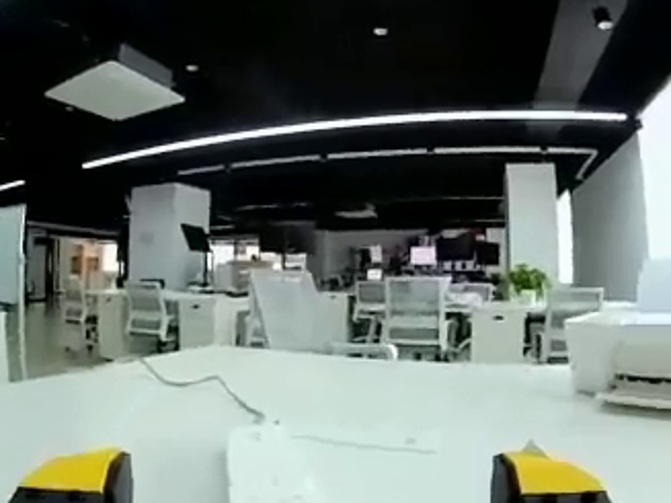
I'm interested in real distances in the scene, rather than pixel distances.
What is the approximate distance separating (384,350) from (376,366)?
82.3cm

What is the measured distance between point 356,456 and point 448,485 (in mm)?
128

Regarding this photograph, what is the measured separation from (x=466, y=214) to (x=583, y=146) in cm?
197.7

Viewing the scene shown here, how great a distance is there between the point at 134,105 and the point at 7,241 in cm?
190.2

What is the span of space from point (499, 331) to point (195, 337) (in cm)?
265.1

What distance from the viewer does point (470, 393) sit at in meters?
0.768

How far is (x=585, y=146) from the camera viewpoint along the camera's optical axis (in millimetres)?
5061

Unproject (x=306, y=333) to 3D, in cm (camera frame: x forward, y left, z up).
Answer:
(174.5, 11.7, -33.8)

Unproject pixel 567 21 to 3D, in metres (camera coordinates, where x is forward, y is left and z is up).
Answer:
(2.612, -1.800, 1.764)

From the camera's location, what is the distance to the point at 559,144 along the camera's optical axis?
5.163 metres

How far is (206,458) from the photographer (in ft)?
1.483

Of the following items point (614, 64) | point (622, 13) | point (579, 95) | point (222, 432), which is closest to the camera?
point (222, 432)

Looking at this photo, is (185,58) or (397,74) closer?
(185,58)

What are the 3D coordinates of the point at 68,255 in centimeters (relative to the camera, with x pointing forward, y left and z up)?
(495.3, 354.6, -3.7)

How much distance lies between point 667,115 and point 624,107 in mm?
724

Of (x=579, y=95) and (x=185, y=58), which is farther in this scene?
(x=579, y=95)

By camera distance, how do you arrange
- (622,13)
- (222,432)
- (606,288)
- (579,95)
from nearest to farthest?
(222,432) → (622,13) → (579,95) → (606,288)

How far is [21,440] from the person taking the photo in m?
0.397

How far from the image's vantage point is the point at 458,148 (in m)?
5.318

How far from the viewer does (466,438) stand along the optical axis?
537mm

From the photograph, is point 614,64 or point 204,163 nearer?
point 614,64

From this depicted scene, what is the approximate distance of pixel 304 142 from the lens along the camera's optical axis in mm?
5107

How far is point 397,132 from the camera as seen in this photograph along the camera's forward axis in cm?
494.8
